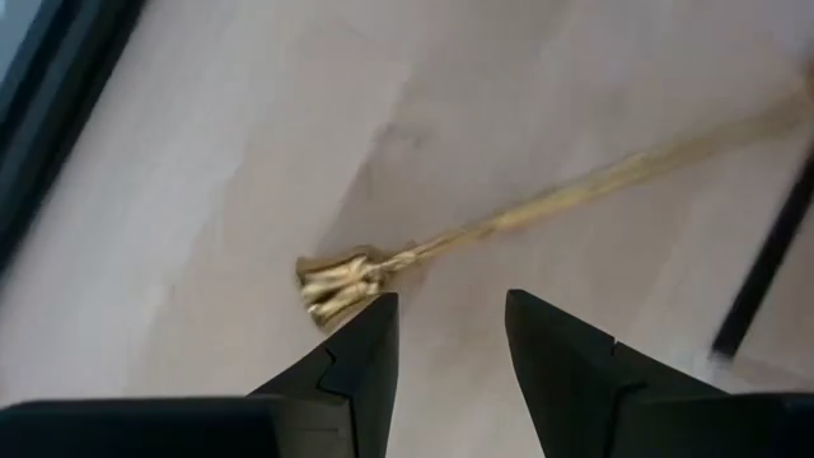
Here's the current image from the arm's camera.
[request] Find a candlestick. Give the pixel, then the depth in cm.
[reply] [510, 223], 18.5 cm
